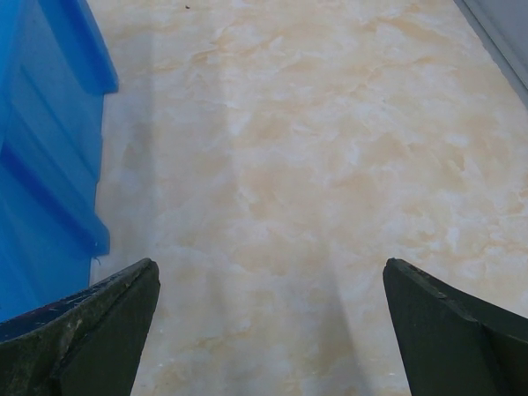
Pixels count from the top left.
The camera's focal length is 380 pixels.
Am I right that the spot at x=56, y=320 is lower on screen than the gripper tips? Yep.
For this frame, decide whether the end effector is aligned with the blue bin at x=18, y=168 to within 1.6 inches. nope
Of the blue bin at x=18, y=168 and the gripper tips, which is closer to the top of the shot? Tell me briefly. The blue bin at x=18, y=168 is closer to the top edge than the gripper tips.
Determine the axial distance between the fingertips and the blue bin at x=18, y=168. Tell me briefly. I'd say 1.0 inches.
